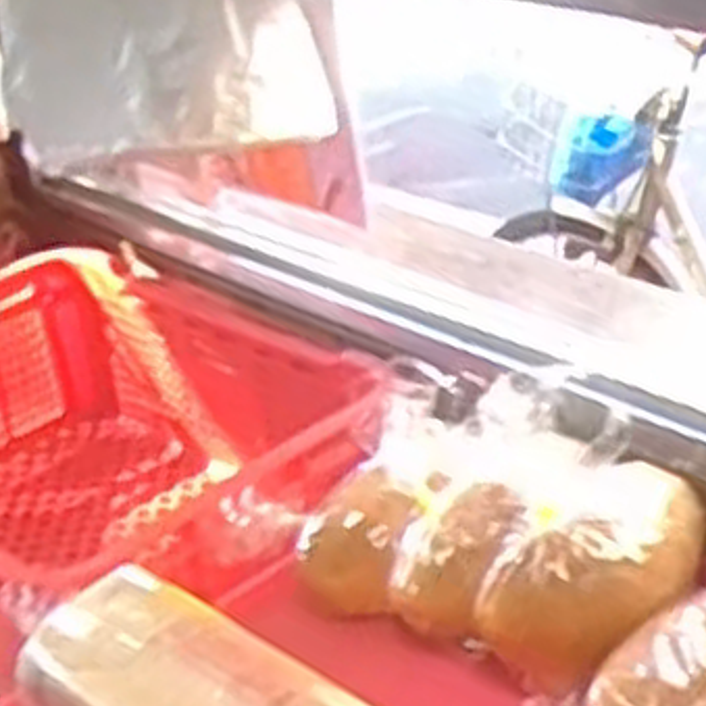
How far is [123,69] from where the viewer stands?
3.858 feet

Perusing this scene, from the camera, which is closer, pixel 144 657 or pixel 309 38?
pixel 144 657

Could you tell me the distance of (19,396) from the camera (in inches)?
61.64

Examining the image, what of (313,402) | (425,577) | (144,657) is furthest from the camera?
(313,402)

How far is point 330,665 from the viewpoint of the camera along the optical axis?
1097 millimetres

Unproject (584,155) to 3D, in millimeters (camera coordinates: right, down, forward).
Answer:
(380, -325, 2429)

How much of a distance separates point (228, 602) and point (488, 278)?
18.70 inches

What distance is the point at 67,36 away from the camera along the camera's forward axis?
1.230 metres

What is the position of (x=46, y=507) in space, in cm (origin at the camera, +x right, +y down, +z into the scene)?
(-29.9, 15.0, 151.0)

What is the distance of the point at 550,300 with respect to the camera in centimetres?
139.0

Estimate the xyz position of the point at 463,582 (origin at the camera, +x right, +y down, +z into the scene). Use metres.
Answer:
(0.075, 0.155, 1.022)

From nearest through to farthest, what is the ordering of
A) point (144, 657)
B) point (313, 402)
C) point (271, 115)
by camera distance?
point (144, 657) < point (271, 115) < point (313, 402)

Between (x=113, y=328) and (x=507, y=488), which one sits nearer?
(x=507, y=488)

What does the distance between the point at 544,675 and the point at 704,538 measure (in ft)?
0.529

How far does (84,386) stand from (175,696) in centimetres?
75.5

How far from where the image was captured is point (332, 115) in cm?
124.1

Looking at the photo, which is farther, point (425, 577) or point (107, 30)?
point (107, 30)

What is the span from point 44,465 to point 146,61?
55.6cm

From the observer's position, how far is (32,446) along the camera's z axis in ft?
5.182

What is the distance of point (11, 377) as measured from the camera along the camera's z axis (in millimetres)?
1549

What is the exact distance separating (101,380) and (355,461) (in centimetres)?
53.1

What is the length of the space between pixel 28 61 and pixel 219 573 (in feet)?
1.468

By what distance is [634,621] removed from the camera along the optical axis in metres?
0.983
